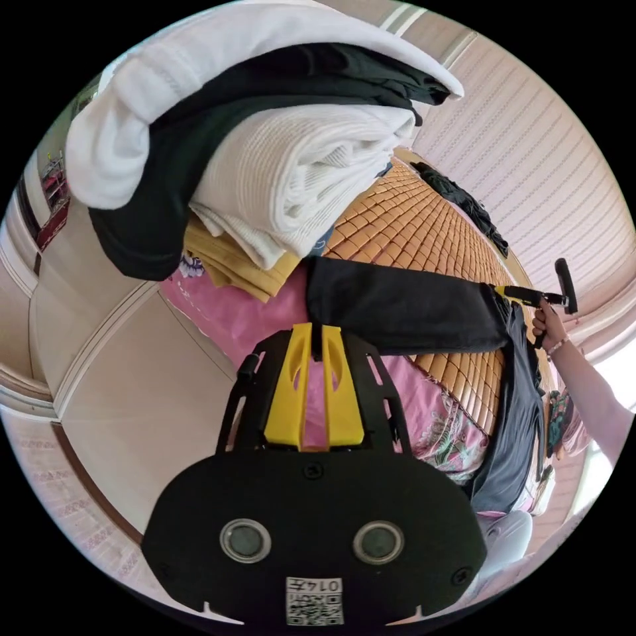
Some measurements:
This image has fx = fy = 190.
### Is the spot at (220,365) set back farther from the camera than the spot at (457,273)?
Yes.

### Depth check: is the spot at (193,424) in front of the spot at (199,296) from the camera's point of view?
No.

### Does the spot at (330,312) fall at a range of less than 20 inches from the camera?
Yes.

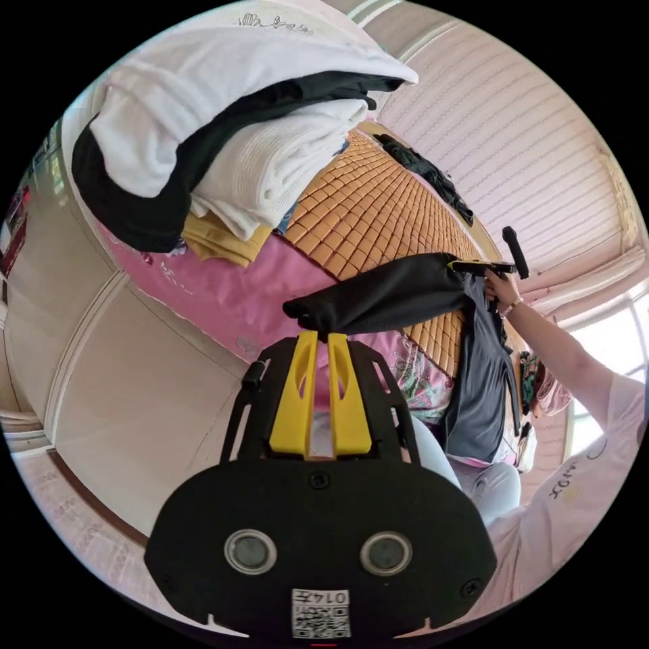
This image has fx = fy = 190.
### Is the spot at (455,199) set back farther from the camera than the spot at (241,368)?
Yes.

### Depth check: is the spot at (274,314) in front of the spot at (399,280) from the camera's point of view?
Yes.

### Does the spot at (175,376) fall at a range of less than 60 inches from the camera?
Yes.

